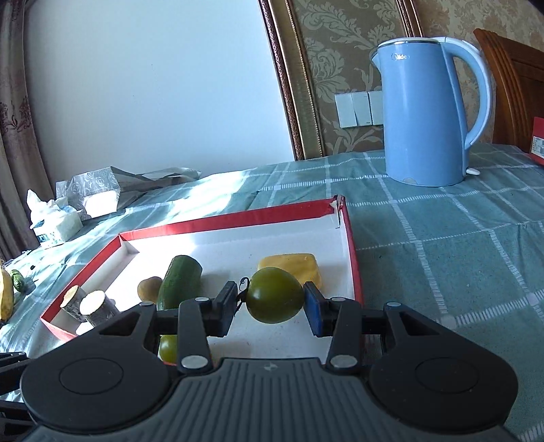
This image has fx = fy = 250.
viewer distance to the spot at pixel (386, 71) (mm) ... 312
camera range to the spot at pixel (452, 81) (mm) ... 253
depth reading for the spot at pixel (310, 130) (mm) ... 611
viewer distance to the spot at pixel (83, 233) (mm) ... 512
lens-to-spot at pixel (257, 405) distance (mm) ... 42
